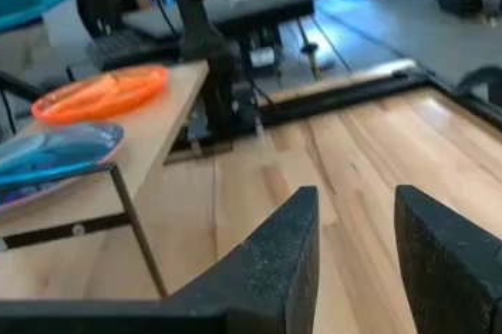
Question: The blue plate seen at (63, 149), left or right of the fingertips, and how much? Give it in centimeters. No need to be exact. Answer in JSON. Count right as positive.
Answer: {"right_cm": -23}

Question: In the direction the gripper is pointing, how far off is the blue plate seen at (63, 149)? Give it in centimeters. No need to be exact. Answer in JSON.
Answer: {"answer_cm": 27}

